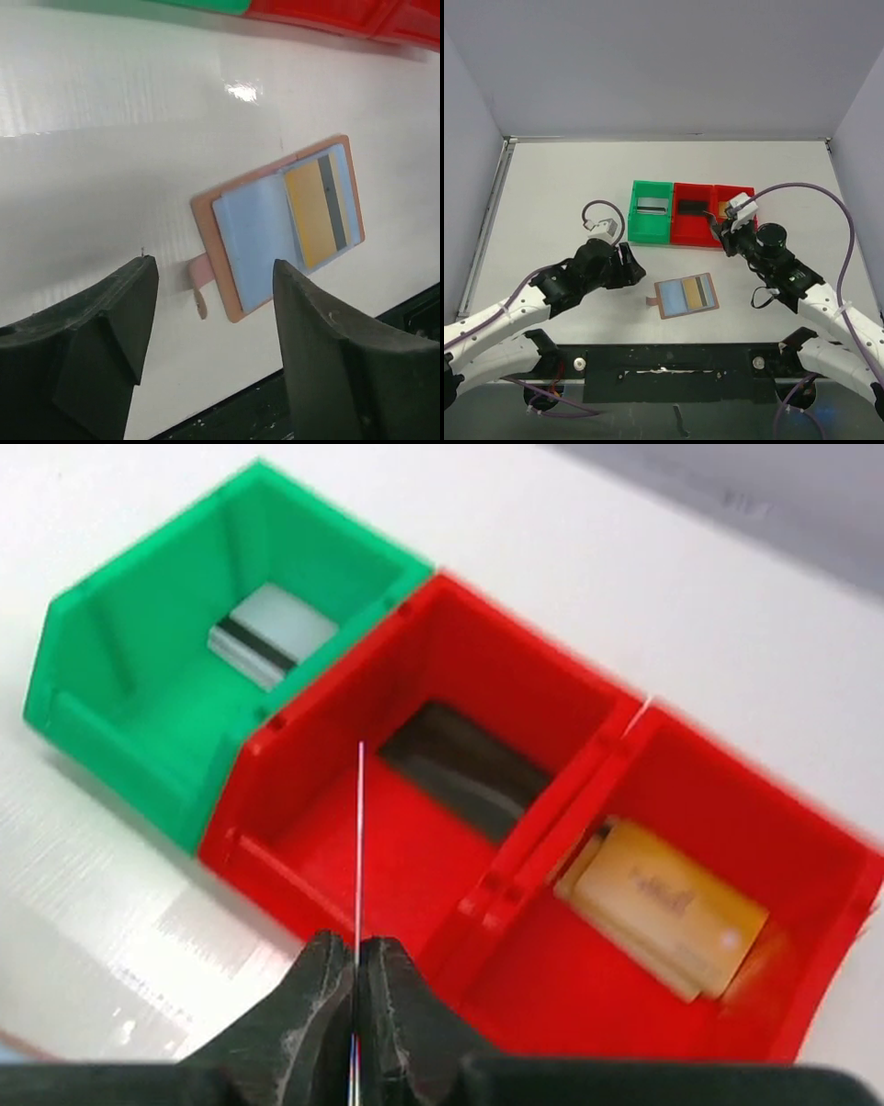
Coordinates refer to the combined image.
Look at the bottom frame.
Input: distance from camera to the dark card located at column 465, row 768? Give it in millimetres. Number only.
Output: 368
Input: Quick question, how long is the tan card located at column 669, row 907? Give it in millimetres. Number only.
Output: 83
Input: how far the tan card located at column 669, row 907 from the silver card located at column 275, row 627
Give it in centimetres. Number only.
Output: 26.2
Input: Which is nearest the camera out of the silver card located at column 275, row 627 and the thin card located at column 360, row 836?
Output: thin card
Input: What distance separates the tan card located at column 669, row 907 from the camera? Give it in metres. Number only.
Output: 0.337
